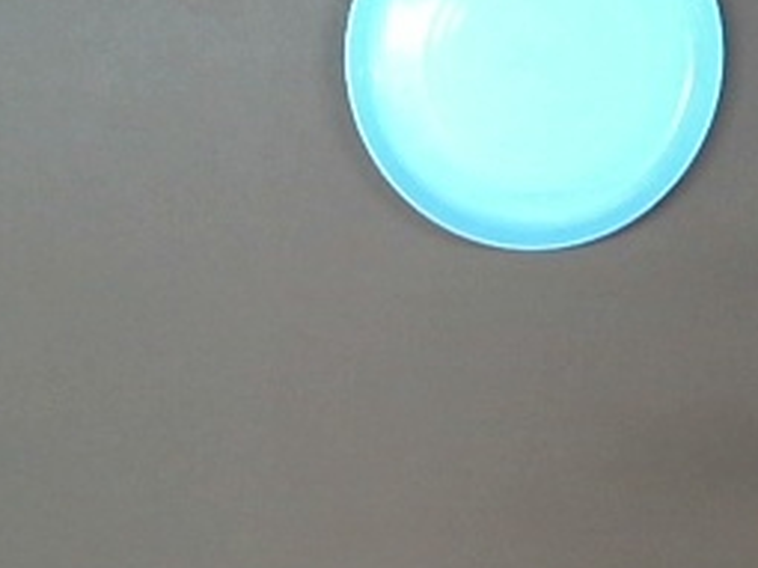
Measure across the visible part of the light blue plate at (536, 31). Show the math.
True span ≈ 18.4 cm
Edge pixels: (346, 55), (720, 55)
Span in the image = 720 - 346 = 374 px
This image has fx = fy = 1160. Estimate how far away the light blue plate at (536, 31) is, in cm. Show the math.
Depth = focal length × true span / span in the image = 1160 × 18.4 / 374 = 57.1 cm
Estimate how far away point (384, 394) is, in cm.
62.6
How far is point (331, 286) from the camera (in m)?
0.614
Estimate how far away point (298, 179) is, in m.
0.602
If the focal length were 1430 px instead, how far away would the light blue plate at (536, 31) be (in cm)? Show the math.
Depth = focal length × true span / span in the image = 1430 × 18.4 / 374 = 70.4 cm
